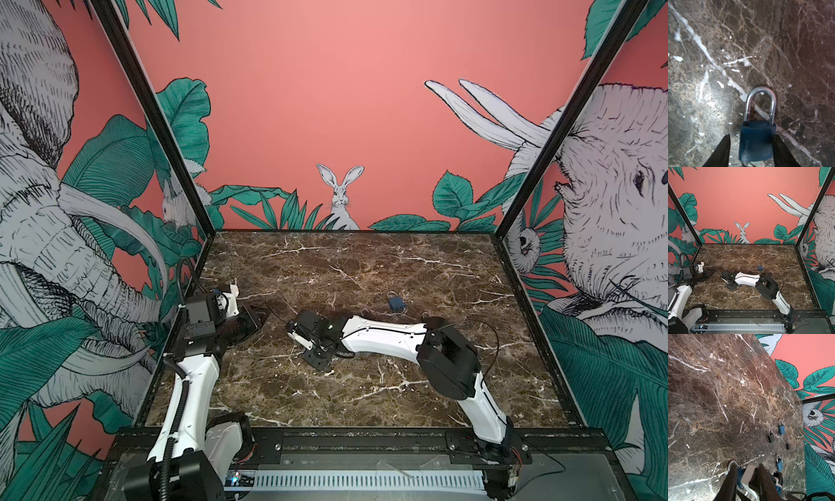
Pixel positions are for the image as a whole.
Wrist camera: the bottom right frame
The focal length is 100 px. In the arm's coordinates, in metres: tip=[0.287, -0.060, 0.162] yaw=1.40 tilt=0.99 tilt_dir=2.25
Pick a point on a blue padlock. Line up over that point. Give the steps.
Blue padlock: at (781, 429)
Where the gripper would land: (693, 453)
Gap right in the picture ≈ 0.386 m
Gap up in the picture ≈ 0.064 m
Picture right, in the arm's axes = (cos(yaw), sin(yaw)) = (cos(1.40), sin(1.40)) = (0.170, 0.985)
Picture up, in the arm's axes = (-sin(yaw), cos(yaw)) = (-0.985, 0.170)
Move = gap right × picture right + gap up × picture up = 0.386 × (0.170, 0.985) + 0.064 × (-0.985, 0.170) = (0.003, 0.391) m
Target = tip + move = (0.287, -0.060) + (0.003, 0.391) = (0.290, 0.331) m
Distance to move = √(0.003² + 0.391²) = 0.391 m
Lined up before the move (within 0.02 m)? 0.391 ≥ 0.02, so no
